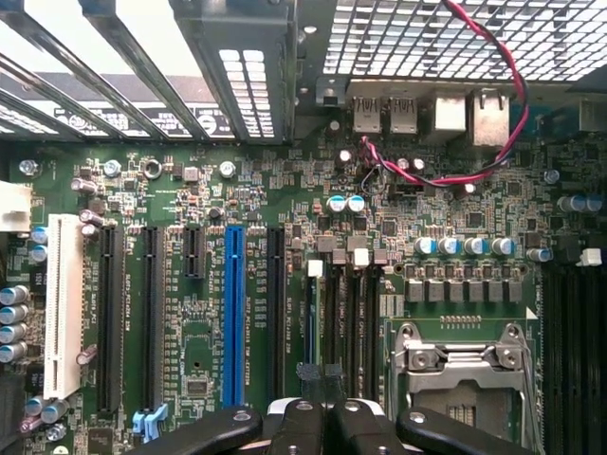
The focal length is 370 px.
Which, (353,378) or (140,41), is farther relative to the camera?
(353,378)

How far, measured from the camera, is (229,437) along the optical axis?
8.0 centimetres

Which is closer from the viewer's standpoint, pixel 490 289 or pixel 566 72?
pixel 566 72

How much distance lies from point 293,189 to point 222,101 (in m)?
0.068

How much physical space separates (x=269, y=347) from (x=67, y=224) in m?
0.113

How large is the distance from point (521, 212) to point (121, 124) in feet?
0.669

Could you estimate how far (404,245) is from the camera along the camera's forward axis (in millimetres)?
194

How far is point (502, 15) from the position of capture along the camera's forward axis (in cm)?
11.4

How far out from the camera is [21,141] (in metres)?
0.188

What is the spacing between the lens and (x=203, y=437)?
7.8 cm

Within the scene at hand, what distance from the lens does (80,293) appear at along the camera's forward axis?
18.4cm

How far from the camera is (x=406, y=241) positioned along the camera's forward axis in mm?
194

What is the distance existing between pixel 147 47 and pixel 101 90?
0.132 feet

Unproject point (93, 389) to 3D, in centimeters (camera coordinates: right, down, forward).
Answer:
(-10.5, 7.9, 18.6)

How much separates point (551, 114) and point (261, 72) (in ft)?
0.529

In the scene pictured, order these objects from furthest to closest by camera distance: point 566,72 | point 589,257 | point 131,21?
point 589,257, point 566,72, point 131,21

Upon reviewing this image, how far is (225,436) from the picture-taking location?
7.9 cm

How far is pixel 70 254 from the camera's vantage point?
0.582 ft

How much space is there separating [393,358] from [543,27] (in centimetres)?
14.9

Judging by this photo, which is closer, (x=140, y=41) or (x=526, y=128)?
(x=140, y=41)

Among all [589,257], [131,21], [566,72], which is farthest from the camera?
[589,257]

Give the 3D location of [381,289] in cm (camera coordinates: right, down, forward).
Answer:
(4.1, 3.0, 19.3)

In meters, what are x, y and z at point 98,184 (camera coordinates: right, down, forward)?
(-0.104, -0.024, 0.189)
